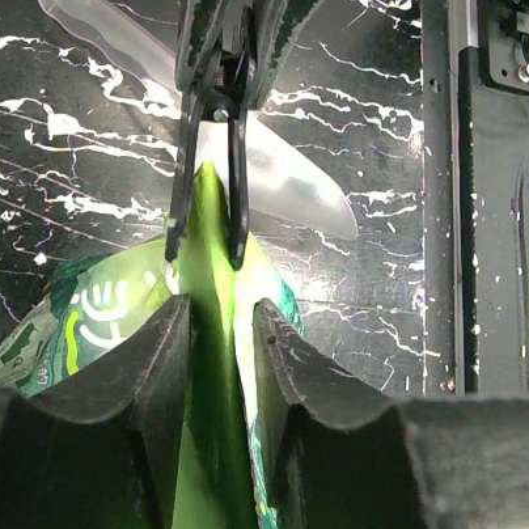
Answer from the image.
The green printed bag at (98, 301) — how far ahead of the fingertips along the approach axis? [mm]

Approx. 14 mm.

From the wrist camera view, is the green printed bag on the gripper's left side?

Yes.

